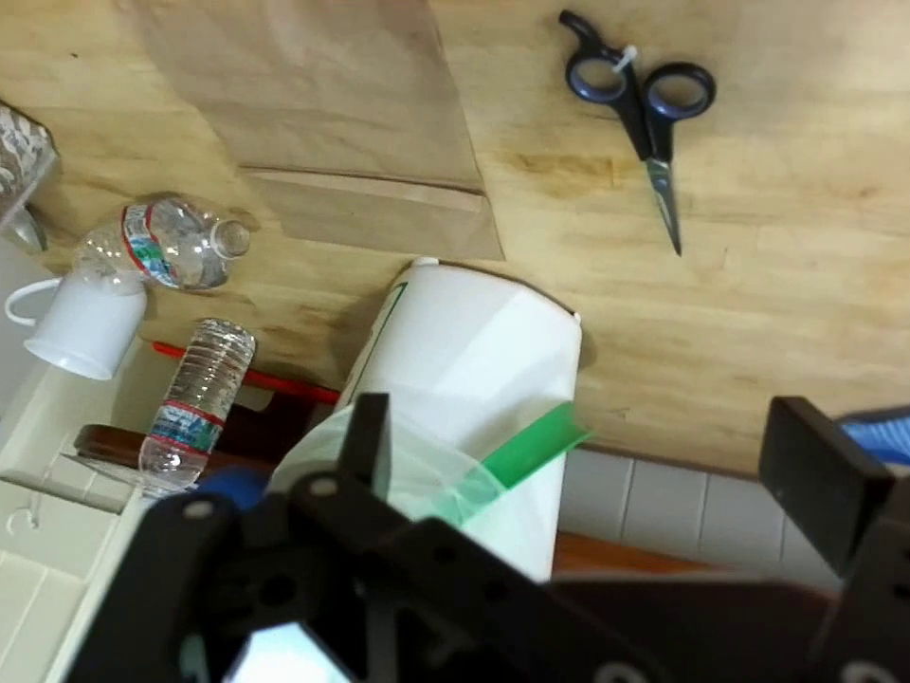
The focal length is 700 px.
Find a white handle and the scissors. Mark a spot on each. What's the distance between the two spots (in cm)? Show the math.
White handle: at (41, 286), depth ≈ 66.0 cm
Scissors: at (677, 93), depth ≈ 29.6 cm
Difference across the image ≈ 48.2 cm
Depth difference = 66.0 − 29.6 = 36.4 cm
Distance = √(difference across the image² + depth difference²) = √(48.2² + 36.4²) = 60.4 cm
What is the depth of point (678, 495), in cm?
74.2
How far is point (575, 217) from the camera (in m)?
0.402
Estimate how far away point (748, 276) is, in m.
0.407
